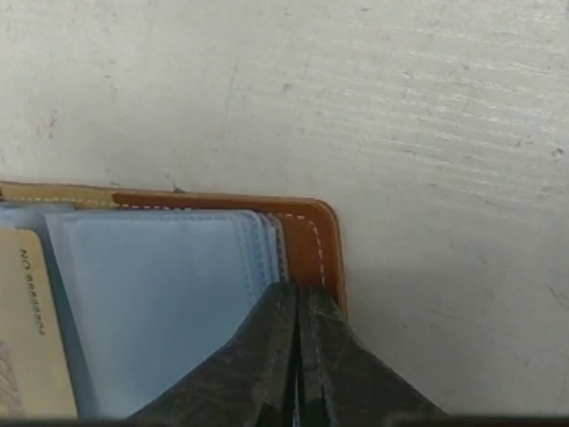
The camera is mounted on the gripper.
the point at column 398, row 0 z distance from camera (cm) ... 12.4
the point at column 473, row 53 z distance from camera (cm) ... 12.0
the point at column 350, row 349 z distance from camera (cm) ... 10.4
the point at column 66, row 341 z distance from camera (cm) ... 18.8
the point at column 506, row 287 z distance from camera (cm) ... 13.0
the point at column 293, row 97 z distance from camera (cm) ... 14.1
